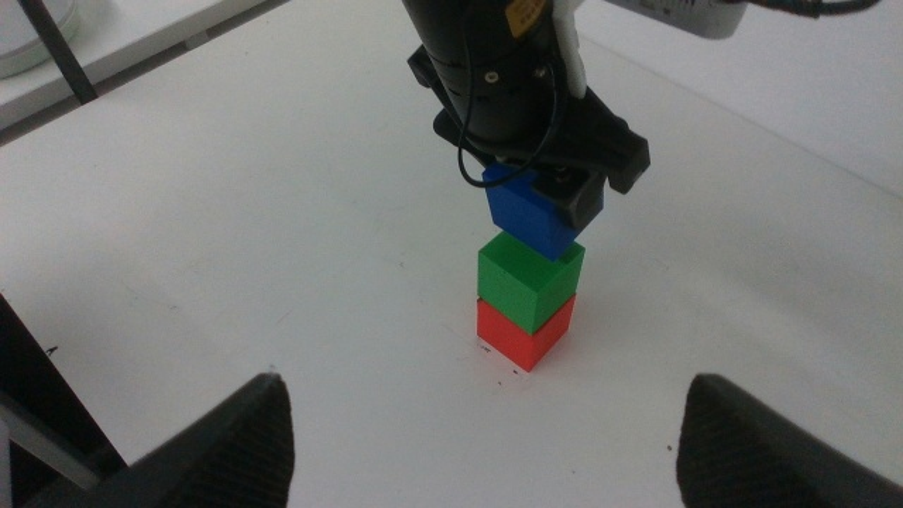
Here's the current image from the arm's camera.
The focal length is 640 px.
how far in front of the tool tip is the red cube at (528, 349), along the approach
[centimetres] 30.2
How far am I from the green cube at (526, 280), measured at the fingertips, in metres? 0.281
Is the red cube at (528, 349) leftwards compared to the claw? No
